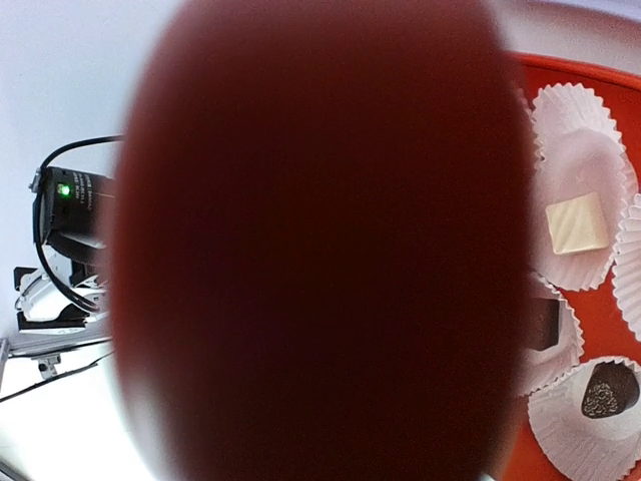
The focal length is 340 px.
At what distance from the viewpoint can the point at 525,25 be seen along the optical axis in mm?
132

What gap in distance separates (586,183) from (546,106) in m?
0.037

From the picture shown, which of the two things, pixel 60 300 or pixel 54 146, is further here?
pixel 54 146

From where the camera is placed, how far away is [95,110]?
0.519 metres

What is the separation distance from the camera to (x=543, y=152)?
0.130 metres

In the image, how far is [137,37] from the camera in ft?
1.597

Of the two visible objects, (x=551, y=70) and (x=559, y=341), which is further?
(x=559, y=341)

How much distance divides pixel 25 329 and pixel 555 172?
1.889 feet

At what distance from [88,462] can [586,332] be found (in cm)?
113.1

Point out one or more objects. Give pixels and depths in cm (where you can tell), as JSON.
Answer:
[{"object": "dark chocolate", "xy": [604, 391]}, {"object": "lid", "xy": [321, 241]}, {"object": "cream chocolate", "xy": [576, 222], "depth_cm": 12.1}]

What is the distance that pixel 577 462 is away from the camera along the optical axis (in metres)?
0.115

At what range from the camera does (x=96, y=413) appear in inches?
30.49

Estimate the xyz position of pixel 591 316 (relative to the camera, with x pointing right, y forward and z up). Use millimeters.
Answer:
(126, 118, -34)

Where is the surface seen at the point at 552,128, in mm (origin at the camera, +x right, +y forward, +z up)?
(103, 118, 48)

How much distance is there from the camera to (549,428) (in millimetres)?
139

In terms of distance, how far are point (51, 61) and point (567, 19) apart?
70.6 cm

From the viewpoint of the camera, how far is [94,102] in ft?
1.677

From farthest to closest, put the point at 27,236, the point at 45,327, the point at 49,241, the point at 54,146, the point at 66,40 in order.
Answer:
the point at 27,236, the point at 54,146, the point at 66,40, the point at 45,327, the point at 49,241
